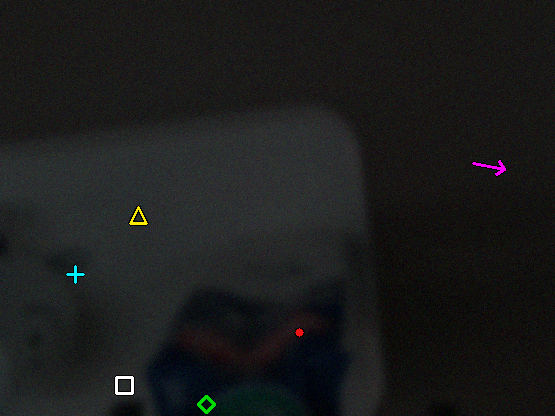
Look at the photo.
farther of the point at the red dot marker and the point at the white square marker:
the point at the white square marker
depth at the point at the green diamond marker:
5.3 inches
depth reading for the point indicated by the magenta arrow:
11.9 inches
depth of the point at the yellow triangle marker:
12.8 inches
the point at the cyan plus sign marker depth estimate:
13.2 inches
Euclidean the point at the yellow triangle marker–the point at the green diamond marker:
8.2 inches
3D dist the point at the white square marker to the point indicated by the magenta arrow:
11.8 inches
